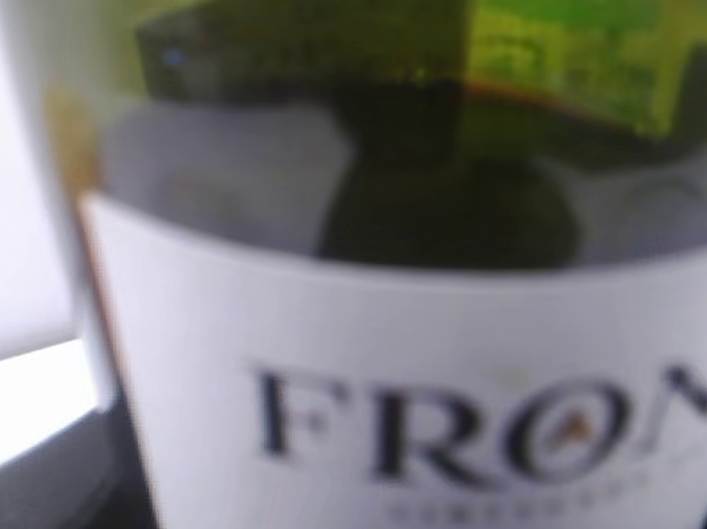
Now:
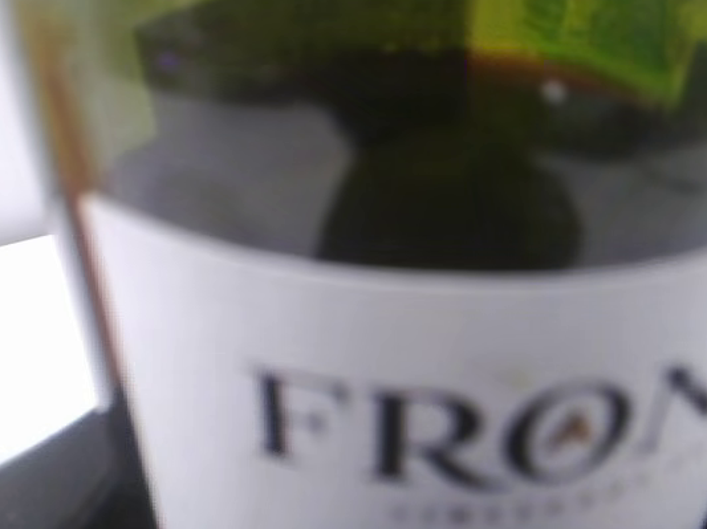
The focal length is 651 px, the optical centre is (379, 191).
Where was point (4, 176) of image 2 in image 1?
[16, 296]
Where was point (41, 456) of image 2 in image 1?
on the gripper
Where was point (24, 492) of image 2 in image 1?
on the gripper
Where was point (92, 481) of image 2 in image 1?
on the gripper
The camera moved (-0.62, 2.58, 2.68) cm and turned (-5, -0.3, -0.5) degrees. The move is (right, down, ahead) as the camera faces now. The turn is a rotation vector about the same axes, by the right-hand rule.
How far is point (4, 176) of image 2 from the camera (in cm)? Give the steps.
In image 1: (16, 296)
Lens distortion: small
Corrected for the turn = (16, 296) rotated by (5, 0.3, 0.5) degrees = (23, 235)
Shift in y = 235 - 176 = 59 px
Pixels from centre = 235 - 191 = 44 px
Depth = (focal length * move down - pixels from centre * move ahead) / shift = (651 * 2.58 - 44 * 2.68) / 59 = (1679.58 - 117.92) / 59 = 1561.66 / 59 = 26.5 cm
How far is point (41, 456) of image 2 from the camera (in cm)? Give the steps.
In image 1: it moves with the camera, so can't triangulate
Depth by eye: about 7.5 cm
